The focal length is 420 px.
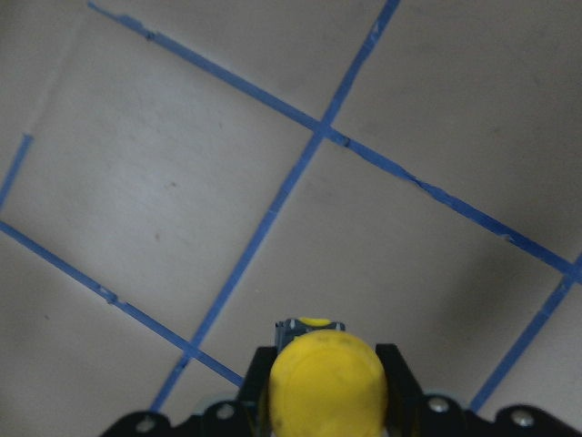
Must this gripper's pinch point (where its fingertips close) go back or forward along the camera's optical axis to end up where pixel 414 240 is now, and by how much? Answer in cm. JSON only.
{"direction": "forward", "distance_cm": 19.9}

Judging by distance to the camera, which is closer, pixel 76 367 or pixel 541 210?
pixel 541 210

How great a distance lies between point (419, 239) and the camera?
359mm

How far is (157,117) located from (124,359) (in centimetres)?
23.7

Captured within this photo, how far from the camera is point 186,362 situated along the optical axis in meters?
0.407

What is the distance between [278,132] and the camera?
37.1 cm

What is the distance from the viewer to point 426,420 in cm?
10.6

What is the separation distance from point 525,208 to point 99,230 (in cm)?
38.2

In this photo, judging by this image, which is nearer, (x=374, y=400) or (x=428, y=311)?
(x=374, y=400)

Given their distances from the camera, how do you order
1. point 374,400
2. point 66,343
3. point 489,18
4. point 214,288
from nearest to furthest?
point 374,400
point 489,18
point 214,288
point 66,343

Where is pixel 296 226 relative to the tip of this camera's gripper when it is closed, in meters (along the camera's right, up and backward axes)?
(-0.009, 0.051, -0.216)

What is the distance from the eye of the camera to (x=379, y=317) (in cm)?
37.1

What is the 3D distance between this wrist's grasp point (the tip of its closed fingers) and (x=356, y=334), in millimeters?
224

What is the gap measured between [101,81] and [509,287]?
0.406m

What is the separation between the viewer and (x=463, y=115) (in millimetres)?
344

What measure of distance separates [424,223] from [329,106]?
127 mm

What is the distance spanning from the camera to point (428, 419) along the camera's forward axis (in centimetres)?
10.6

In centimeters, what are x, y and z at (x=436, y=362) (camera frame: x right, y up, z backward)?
(12.4, -12.5, -36.6)

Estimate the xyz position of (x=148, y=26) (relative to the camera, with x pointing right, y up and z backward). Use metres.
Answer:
(-0.131, 0.174, -0.383)

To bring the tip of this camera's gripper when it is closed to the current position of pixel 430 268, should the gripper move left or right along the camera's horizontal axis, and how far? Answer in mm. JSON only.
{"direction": "right", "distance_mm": 105}

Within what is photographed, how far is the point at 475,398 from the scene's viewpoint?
1.190 ft

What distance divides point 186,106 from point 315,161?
127mm

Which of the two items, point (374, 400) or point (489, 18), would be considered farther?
point (489, 18)

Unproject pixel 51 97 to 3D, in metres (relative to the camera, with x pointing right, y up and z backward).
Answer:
(-0.233, 0.116, -0.406)

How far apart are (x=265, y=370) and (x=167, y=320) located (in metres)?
0.294

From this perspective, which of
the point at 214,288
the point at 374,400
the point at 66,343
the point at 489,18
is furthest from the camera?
the point at 66,343

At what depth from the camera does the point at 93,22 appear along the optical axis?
39.2 cm
